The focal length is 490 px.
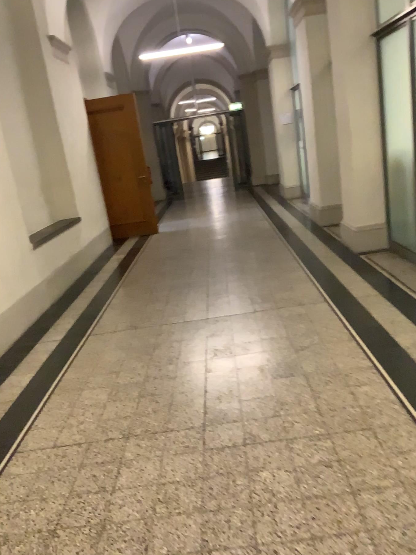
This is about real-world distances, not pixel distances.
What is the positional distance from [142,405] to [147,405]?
3 cm

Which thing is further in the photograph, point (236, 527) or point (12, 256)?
point (12, 256)

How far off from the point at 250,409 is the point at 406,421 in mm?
777

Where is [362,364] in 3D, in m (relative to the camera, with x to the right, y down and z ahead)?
(0.93, 0.52, 2.95)

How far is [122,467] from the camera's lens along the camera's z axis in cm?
232

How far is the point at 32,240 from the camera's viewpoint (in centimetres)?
499

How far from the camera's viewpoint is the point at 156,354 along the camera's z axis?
3533mm

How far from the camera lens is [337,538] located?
5.69ft

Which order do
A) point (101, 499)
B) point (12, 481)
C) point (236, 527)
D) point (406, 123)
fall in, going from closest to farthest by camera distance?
point (236, 527)
point (101, 499)
point (12, 481)
point (406, 123)

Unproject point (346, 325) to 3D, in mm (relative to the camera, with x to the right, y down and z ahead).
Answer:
(1006, 348, 3559)

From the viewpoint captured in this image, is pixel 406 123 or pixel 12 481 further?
pixel 406 123

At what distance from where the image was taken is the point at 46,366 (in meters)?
3.63

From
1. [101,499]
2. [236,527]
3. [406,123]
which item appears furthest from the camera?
[406,123]

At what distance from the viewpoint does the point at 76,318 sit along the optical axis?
4651mm

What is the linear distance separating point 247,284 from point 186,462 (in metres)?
2.73

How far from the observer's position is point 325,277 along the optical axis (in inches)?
186

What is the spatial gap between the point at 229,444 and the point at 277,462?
276mm

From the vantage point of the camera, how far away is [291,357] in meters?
3.17

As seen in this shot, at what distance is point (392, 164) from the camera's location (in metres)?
4.87

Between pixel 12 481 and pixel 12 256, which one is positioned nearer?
pixel 12 481

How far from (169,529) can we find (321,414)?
3.19 ft

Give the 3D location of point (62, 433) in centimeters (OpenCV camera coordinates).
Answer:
(-80, 85, 269)

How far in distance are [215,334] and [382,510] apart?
6.72 ft
